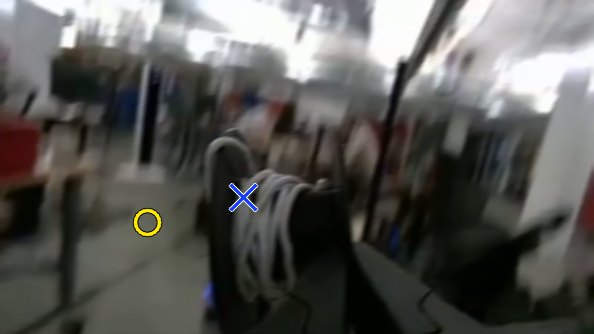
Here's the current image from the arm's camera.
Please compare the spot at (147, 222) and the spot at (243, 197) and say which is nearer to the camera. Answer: The spot at (243, 197).
